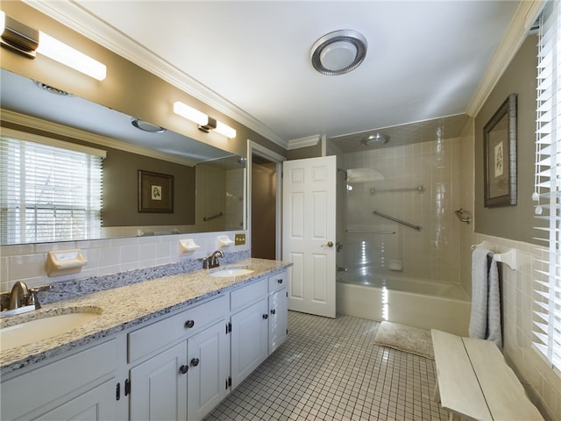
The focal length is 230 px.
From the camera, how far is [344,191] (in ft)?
11.9

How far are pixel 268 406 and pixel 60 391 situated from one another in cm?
122

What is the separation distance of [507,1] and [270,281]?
223cm

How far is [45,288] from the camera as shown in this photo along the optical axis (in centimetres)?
109

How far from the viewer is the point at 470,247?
2555 mm

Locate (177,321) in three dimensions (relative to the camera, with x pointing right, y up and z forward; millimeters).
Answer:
(-530, -571, 1162)

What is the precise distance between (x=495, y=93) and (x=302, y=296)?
2766 millimetres

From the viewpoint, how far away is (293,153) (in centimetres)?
331

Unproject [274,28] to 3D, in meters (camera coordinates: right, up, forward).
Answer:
(-0.03, 1.08, 1.33)

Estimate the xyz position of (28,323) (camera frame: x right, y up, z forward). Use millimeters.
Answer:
(-1068, -477, 957)

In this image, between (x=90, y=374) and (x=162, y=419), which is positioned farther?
(x=162, y=419)

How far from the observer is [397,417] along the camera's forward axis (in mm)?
1434

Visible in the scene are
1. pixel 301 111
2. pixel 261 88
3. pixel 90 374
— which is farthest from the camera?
pixel 301 111

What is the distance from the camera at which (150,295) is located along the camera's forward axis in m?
1.24

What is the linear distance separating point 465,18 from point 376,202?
2568 mm

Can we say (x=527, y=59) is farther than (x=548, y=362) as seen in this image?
Yes

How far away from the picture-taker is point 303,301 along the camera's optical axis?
3.00 meters

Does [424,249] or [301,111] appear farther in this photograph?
[424,249]

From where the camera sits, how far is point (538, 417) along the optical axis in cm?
91

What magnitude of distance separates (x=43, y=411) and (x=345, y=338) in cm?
229

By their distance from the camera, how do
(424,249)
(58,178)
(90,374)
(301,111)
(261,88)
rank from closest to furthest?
(90,374), (58,178), (261,88), (301,111), (424,249)

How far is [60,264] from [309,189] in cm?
246

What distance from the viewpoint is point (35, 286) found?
1.09 metres
